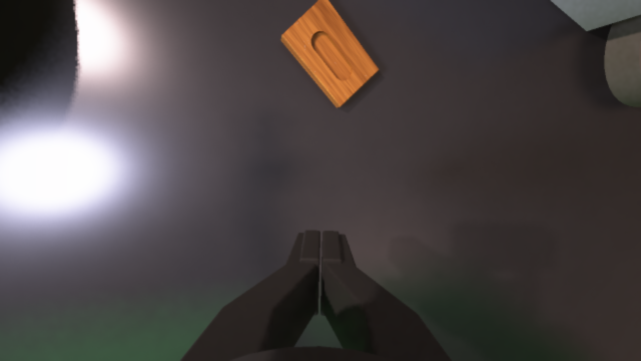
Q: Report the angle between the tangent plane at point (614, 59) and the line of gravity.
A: 0 degrees
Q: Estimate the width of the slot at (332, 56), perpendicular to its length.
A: 1.5 centimeters
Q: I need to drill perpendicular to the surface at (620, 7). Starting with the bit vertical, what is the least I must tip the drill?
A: 90 degrees
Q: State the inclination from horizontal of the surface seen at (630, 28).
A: 90 degrees
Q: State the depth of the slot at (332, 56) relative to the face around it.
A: 0.4 centimeters
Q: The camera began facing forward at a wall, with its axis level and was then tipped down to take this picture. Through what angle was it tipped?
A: 74 degrees
